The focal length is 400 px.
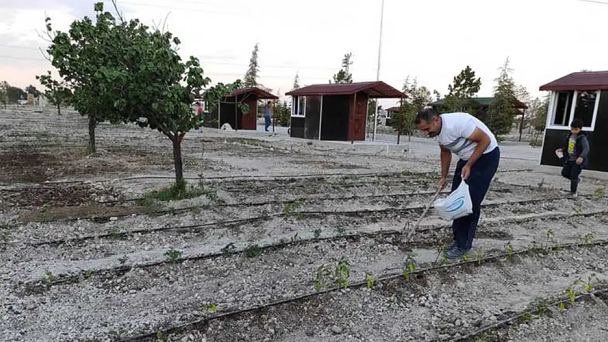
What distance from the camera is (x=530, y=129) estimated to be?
41.5 metres

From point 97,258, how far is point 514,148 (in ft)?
64.3

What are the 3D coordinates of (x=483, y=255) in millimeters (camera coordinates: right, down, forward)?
(1827, 862, 4062)

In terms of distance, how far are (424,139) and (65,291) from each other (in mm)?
22315

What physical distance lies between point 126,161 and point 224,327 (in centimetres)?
786

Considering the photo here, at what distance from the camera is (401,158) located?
12492 mm

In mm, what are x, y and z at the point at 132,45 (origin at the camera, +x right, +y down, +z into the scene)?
(-2335, -1706, 5441)

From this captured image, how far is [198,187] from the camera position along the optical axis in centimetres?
657

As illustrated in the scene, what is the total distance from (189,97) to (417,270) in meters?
3.83

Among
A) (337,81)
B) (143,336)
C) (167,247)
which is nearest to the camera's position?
(143,336)

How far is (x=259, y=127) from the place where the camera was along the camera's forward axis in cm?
2789

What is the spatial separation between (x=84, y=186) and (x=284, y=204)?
348cm

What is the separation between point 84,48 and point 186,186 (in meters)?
2.66

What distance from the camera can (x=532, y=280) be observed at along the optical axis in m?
3.63

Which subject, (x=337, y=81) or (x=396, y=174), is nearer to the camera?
(x=396, y=174)

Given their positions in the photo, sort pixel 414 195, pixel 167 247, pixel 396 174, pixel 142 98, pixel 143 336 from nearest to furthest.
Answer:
pixel 143 336 → pixel 167 247 → pixel 142 98 → pixel 414 195 → pixel 396 174

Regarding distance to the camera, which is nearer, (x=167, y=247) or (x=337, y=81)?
(x=167, y=247)

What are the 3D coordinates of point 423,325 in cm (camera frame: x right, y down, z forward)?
(85, 111, 286)

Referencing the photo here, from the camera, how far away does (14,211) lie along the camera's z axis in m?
5.09

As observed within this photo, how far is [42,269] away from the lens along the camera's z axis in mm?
3471

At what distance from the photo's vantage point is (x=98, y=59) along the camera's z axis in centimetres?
551

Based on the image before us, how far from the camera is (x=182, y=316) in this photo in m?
2.82

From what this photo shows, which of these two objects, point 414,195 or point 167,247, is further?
point 414,195
